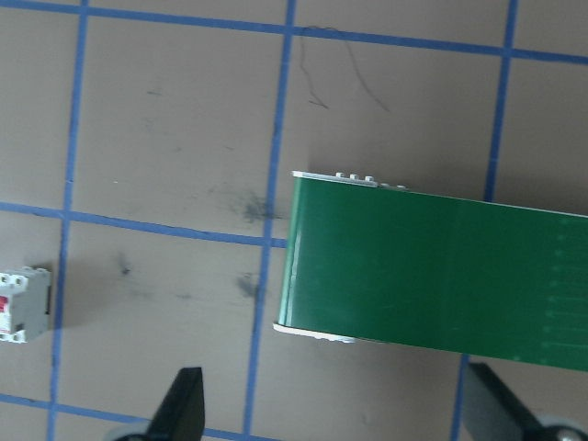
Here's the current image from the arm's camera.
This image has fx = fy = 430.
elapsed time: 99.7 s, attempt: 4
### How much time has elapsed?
99.7 s

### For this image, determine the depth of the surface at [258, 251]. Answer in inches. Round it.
19

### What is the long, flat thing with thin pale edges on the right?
A green panel or board

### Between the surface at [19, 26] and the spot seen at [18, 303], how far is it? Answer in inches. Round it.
13

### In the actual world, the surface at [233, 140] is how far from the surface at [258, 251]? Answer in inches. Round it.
5

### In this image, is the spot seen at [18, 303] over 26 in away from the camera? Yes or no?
No

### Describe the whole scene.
A grey-brown surface is marked with a grid of blue lines and has some dark smudges and scratches. A long green panel lies on the right and runs out of view, and a small white object with a red part sits at the left edge. Two dark gripper fingers show at the bottom.

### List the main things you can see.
Green panel, white and red object, dark gripper fingers, surface with blue grid lines

